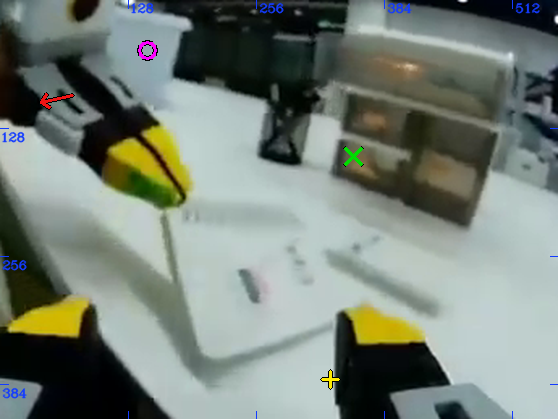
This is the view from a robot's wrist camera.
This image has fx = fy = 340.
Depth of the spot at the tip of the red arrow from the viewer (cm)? 15.6 cm
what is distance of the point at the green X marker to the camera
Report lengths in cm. 48.8 cm
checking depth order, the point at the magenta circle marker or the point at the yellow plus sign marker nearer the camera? The point at the yellow plus sign marker
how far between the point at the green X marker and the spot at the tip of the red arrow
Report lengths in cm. 41.4 cm
